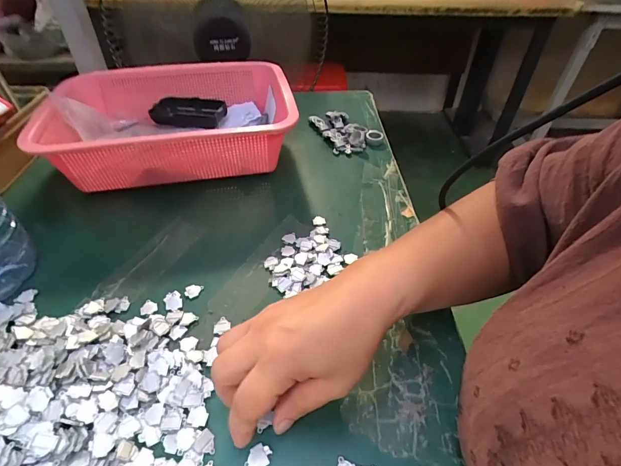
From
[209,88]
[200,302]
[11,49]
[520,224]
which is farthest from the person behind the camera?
[11,49]

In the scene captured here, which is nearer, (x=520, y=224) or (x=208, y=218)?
(x=520, y=224)

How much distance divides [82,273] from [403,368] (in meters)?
0.310

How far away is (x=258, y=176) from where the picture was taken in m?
0.467

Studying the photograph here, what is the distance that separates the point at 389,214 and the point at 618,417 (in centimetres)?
29.9

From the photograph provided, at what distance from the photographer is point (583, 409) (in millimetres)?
149

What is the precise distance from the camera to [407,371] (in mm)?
279

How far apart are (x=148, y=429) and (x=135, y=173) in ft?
0.930

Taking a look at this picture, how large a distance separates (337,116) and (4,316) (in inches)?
18.50

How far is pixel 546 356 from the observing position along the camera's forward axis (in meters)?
0.171

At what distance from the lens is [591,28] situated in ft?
4.503

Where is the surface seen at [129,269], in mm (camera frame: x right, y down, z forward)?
(-178, 36, 355)

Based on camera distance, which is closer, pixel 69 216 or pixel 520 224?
pixel 520 224

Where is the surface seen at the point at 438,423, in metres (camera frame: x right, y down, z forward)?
(0.090, 0.133, 0.253)

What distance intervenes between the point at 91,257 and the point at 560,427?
39.7cm

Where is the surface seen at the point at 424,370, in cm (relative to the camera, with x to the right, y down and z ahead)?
(8.8, 10.6, 27.9)

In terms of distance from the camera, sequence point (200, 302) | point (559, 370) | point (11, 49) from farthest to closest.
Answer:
point (11, 49) → point (200, 302) → point (559, 370)

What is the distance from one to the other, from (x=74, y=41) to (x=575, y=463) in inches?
25.25

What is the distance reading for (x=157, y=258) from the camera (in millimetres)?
365

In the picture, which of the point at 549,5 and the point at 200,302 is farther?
the point at 549,5

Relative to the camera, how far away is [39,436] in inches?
8.95

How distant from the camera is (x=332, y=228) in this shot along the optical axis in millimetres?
394

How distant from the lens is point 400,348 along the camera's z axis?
29.4 centimetres
